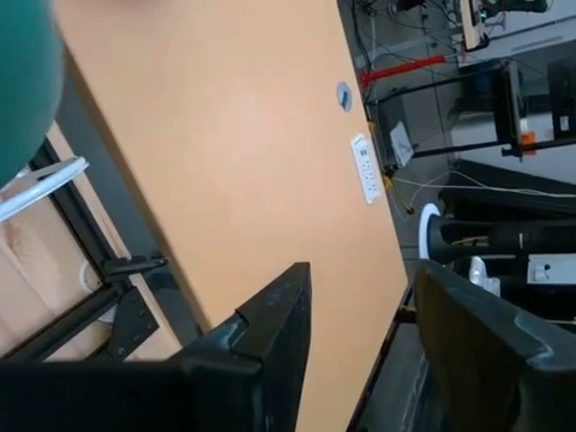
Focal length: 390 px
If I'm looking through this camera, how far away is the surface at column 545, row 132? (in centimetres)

254.4 cm

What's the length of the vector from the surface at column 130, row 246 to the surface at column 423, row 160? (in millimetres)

3142 mm

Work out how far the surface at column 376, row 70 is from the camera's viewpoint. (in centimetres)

291.6 cm

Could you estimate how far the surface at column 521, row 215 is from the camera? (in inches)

123.8 in

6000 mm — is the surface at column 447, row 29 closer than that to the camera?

Yes

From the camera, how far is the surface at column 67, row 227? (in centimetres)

42.7 cm

